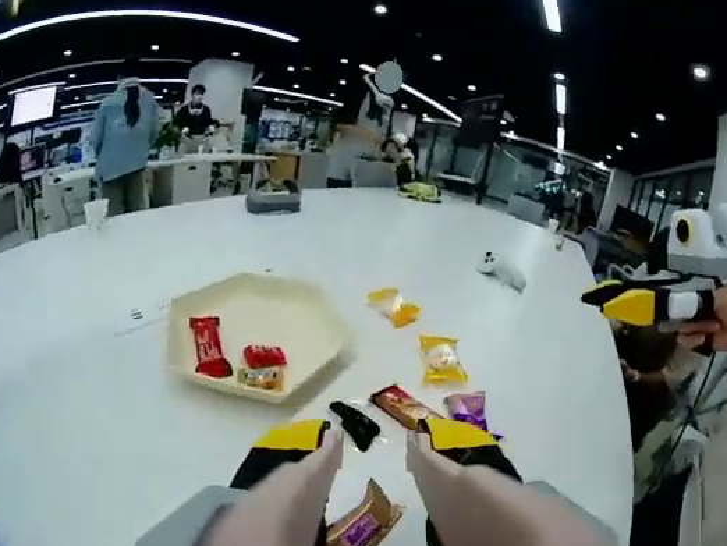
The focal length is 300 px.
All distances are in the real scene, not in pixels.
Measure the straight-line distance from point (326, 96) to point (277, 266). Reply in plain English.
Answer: Point (326, 96) and point (277, 266) are 233.3 in apart.
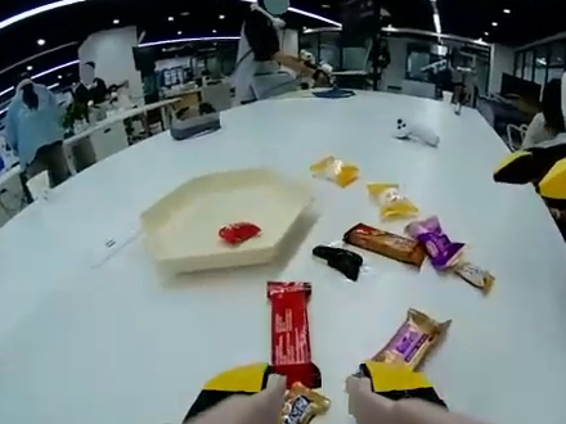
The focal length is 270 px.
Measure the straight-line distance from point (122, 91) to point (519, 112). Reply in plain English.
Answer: Point (122, 91) and point (519, 112) are 237.6 in apart.
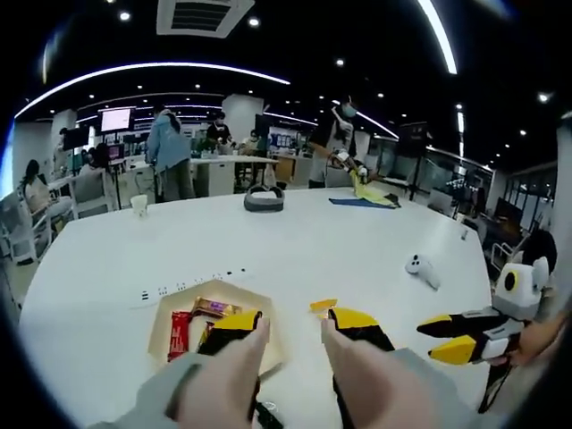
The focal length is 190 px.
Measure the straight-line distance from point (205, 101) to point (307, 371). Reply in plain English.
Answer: Point (205, 101) and point (307, 371) are 245.5 in apart.
